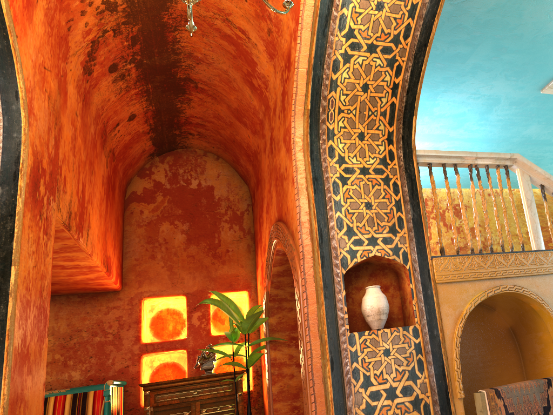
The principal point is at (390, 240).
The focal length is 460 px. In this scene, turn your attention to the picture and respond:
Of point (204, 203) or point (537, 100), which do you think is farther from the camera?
point (204, 203)

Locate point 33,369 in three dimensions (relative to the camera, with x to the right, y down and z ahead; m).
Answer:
(-2.61, 0.96, 3.41)

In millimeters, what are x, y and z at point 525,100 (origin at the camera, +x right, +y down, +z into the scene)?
(1984, -2038, 6715)

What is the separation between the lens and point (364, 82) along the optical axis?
14.0ft

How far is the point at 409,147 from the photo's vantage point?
460 cm

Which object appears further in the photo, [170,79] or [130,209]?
[130,209]

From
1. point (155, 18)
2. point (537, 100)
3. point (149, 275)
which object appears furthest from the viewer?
point (149, 275)

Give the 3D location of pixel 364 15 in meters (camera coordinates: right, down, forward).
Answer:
(-0.22, -1.91, 3.91)

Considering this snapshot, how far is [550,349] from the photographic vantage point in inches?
190

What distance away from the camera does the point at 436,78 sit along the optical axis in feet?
19.2

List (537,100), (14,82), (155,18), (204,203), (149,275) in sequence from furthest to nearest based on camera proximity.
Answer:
(204,203) > (149,275) > (537,100) > (155,18) > (14,82)

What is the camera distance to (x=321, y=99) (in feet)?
13.7

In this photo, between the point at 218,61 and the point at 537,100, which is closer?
the point at 218,61

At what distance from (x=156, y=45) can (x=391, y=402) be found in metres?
5.06

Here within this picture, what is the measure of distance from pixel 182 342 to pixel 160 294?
86cm

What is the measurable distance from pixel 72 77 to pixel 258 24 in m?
1.93

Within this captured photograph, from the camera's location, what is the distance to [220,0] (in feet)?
16.5

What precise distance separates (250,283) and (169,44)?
3.93 meters

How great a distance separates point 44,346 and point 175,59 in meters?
3.97

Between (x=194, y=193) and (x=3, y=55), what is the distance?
4.88 metres

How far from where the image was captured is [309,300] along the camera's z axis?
385 centimetres

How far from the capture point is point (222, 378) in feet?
22.5

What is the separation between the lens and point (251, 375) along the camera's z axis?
7768 mm
